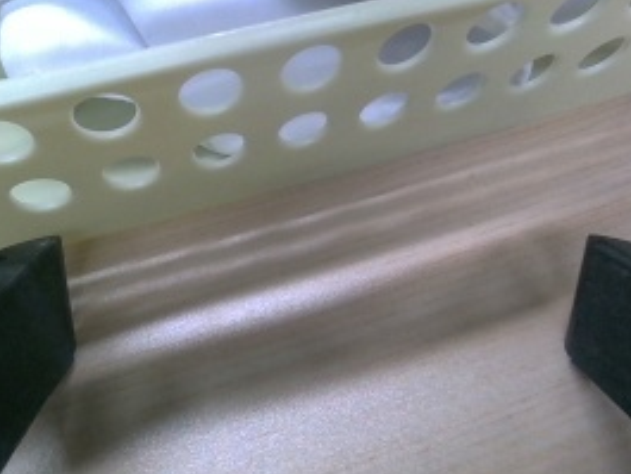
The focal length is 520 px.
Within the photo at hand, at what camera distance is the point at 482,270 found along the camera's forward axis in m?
0.139

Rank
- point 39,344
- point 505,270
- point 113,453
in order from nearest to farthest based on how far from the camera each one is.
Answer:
1. point 39,344
2. point 113,453
3. point 505,270

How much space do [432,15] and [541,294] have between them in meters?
0.078

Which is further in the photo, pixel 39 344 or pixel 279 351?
pixel 279 351

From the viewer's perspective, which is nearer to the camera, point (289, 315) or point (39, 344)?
point (39, 344)

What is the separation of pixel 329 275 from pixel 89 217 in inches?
2.42

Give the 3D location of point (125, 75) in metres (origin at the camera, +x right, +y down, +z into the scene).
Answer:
(-0.032, -0.027, 0.084)

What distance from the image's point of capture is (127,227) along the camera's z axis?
0.130 meters

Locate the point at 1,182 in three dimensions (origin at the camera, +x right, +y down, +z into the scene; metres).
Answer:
(-0.063, -0.011, 0.097)

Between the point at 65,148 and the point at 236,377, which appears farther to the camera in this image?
the point at 236,377

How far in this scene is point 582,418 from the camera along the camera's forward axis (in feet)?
0.417

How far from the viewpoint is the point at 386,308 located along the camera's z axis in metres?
0.132

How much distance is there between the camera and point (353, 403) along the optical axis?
123 mm

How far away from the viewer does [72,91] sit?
8.2 cm

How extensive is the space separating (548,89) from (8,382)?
139 millimetres

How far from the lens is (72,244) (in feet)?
0.422

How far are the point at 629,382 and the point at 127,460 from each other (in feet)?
0.325

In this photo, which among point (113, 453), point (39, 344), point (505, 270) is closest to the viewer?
point (39, 344)

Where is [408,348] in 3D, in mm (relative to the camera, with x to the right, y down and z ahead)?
(22, 27, 129)

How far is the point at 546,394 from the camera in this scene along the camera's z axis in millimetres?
128

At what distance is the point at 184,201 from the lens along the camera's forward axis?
0.129 m

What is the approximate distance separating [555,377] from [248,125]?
9.4cm

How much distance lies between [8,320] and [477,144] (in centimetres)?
12.9
